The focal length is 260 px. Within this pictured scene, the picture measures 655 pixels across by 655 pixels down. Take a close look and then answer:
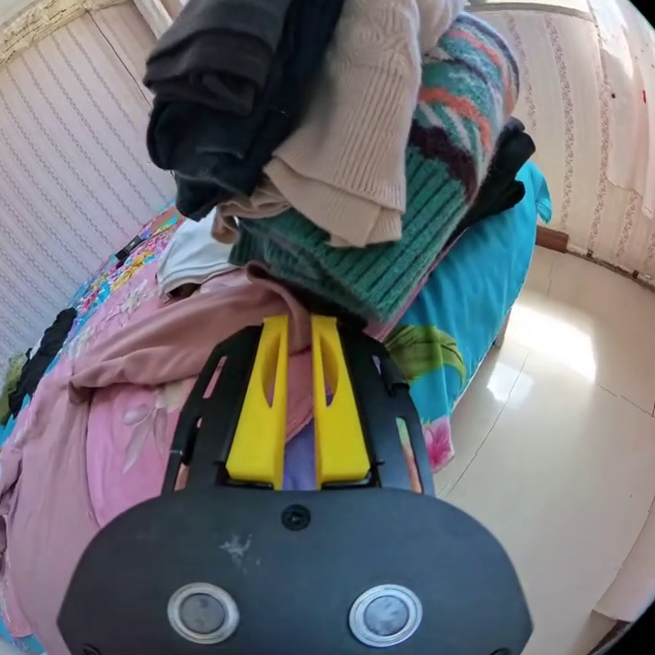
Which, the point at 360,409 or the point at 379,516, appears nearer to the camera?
the point at 379,516

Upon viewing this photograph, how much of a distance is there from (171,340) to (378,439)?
34.3 centimetres

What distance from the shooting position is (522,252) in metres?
0.29

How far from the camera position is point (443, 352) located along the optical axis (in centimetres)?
23.0

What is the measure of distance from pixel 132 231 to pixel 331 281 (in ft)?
6.49

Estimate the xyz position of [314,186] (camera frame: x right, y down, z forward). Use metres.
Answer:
(-0.006, -0.080, 0.132)

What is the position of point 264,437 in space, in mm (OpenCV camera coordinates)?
(-17, 31, 66)

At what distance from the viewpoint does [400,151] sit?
0.395 feet

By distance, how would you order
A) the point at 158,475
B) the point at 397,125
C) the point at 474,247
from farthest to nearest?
the point at 474,247, the point at 158,475, the point at 397,125

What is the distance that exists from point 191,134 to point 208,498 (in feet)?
0.61

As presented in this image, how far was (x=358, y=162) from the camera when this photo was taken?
0.390ft

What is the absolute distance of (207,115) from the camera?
11.1cm

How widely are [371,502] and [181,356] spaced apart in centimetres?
32.0

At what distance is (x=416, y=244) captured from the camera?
144 millimetres

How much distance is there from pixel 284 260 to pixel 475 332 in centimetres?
21.4

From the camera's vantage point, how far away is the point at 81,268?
1.25 meters

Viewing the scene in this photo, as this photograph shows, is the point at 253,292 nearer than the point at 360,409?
No

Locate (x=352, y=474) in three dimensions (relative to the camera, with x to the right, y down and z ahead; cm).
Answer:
(0.7, 3.7, 6.0)

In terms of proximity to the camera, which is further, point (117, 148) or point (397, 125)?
point (117, 148)

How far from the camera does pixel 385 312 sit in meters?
0.15

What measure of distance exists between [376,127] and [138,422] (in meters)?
0.40

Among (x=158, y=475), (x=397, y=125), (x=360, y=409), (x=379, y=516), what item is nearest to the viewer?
(x=379, y=516)

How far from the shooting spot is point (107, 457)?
0.24 meters
